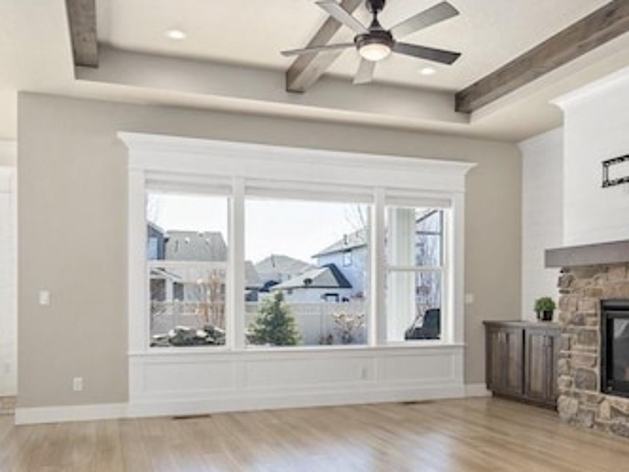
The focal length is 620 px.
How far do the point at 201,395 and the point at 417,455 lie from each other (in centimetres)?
240

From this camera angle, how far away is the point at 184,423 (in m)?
5.43

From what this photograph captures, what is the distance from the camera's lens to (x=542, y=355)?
6153 millimetres

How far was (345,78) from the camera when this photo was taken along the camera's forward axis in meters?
6.13

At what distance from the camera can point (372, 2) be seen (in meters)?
4.04

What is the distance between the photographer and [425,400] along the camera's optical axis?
6.58 metres

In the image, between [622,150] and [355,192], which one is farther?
[355,192]

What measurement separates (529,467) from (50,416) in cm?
403

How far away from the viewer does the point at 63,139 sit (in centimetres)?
575

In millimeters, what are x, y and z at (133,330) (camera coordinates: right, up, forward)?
(-1684, -886, 5801)

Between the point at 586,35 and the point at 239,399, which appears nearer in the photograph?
the point at 586,35

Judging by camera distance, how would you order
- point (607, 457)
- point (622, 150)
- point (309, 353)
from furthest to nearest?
point (309, 353) > point (622, 150) > point (607, 457)

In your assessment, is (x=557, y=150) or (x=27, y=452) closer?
(x=27, y=452)

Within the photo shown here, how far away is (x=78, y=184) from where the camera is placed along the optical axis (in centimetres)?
576

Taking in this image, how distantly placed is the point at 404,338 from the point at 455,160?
2.08 m

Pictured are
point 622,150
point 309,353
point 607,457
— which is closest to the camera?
point 607,457

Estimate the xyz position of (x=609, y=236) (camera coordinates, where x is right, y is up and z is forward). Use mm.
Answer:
(2498, -3, 5275)

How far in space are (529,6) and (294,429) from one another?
12.4 ft

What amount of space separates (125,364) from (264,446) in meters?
1.83

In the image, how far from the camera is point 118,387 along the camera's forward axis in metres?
5.74

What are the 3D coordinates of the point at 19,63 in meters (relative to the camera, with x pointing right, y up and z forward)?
(-2.32, 1.36, 4.96)

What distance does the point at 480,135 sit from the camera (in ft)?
23.1

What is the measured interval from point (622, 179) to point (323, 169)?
282 cm
